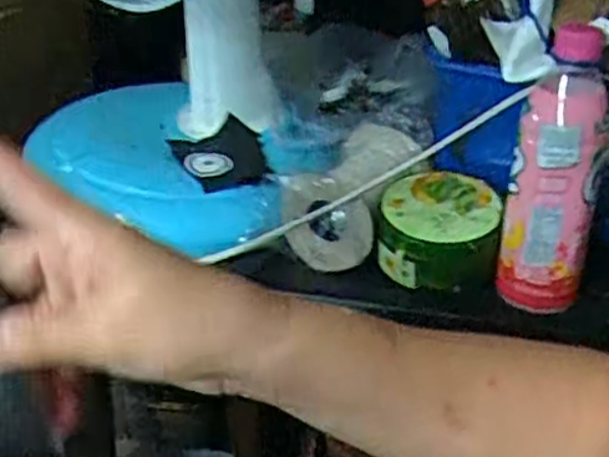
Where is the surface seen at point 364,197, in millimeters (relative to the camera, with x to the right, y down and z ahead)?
(46, -24, 605)

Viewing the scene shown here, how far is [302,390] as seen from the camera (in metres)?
0.324

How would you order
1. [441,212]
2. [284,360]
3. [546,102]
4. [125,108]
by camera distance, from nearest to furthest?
[284,360] < [546,102] < [441,212] < [125,108]

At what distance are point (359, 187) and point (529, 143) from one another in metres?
0.134

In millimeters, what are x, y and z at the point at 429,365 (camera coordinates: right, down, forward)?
(54, 60, 339)

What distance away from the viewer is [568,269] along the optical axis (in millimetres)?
570

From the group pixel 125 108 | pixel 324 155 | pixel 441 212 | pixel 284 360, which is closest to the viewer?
pixel 284 360

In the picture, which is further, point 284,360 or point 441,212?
point 441,212

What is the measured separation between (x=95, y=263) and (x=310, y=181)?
1.134 ft

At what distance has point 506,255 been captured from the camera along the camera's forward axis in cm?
58.7

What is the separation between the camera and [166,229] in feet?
2.047

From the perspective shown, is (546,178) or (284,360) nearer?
(284,360)

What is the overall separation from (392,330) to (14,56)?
0.663 m

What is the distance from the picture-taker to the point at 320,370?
317 mm

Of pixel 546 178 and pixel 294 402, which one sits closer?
pixel 294 402

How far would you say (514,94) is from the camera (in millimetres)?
579

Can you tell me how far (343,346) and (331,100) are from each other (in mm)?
502

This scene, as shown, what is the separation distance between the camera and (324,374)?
319 millimetres

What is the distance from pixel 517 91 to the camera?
57.9cm

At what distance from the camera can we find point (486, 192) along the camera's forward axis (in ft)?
2.045

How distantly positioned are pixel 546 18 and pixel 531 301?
212mm

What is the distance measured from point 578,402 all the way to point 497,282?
0.770 ft

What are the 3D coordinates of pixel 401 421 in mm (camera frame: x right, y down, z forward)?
(42, 84, 339)
